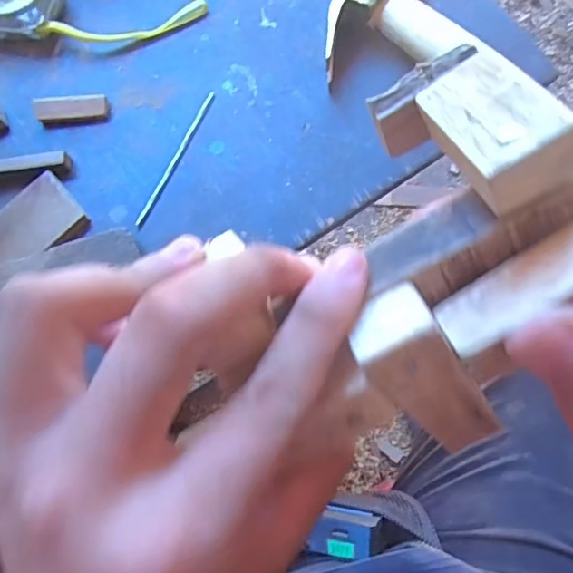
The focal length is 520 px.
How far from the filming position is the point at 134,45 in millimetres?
410

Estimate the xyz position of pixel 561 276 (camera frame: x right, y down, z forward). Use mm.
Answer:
(68, -2, 128)

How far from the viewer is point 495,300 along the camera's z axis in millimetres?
135

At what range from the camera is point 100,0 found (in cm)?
42.8

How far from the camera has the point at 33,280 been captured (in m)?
0.127

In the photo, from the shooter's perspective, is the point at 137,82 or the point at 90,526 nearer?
the point at 90,526

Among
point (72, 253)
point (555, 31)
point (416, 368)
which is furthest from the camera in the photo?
point (555, 31)

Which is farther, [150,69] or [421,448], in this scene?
[421,448]

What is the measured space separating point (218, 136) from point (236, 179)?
0.037m

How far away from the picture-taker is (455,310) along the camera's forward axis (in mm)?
141

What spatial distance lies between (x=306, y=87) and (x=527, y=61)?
0.526ft

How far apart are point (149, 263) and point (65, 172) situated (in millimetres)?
276

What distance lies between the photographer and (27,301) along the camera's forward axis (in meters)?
0.123

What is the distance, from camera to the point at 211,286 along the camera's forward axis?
4.86 inches

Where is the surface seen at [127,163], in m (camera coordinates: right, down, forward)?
(-0.116, -0.089, 0.387)

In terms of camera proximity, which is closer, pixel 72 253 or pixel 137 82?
pixel 72 253

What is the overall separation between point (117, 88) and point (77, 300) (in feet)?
1.039

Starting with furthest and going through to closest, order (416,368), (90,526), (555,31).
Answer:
1. (555,31)
2. (416,368)
3. (90,526)

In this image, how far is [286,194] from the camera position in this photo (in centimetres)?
36.9

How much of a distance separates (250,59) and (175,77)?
5.8 cm

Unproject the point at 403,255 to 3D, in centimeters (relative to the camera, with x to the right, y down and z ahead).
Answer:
(3.2, -0.8, 14.4)

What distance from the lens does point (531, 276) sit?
0.435 feet

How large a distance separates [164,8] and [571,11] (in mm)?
1229
